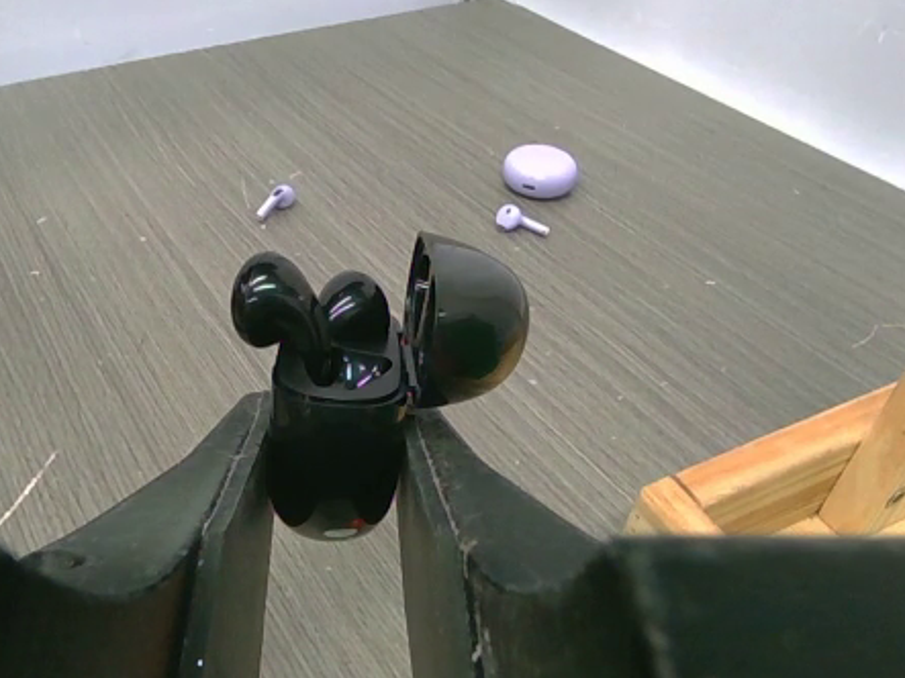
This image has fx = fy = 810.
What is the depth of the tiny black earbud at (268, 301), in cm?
11.9
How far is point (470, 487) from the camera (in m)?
0.10
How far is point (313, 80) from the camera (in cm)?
66.9
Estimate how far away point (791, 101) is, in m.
0.63
